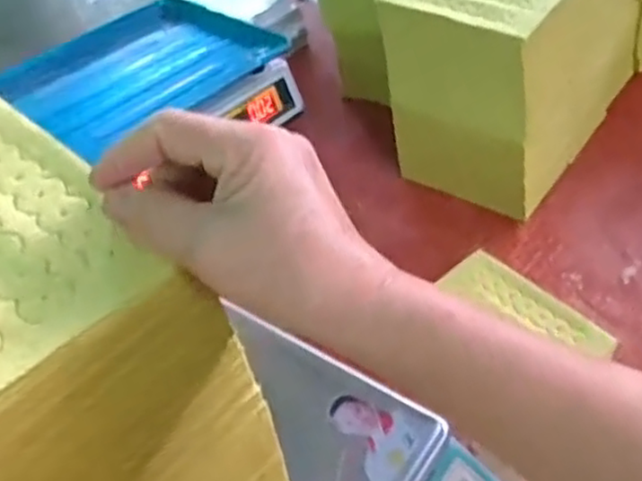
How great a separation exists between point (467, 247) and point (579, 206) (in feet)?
0.455

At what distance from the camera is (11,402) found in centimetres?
27.1

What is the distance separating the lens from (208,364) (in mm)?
343

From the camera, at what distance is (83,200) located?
33.2cm

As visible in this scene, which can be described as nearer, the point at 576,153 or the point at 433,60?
the point at 433,60

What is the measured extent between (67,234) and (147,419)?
9.1cm

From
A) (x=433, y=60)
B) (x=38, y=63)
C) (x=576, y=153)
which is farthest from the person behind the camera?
(x=38, y=63)

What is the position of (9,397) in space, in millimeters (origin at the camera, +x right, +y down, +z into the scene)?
(-110, 56, 271)

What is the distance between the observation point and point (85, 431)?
0.306 meters

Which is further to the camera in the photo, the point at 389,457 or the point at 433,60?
the point at 433,60

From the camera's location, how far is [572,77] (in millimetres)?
692

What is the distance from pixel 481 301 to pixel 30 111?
1.727 ft

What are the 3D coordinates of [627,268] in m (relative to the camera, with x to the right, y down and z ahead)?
(0.303, 0.029, 0.646)

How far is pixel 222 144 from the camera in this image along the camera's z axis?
11.27 inches

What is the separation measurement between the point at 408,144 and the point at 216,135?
1.591 ft

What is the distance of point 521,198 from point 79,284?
19.77 inches

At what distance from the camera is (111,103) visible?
0.801 m

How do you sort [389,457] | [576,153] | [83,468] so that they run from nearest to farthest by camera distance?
[83,468]
[389,457]
[576,153]

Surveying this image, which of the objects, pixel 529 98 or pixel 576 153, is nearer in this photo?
pixel 529 98

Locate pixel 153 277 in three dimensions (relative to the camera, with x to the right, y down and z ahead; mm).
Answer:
(-68, 15, 301)

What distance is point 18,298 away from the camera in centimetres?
29.6

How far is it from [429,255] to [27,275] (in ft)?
1.464

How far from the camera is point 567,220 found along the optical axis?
69.9cm
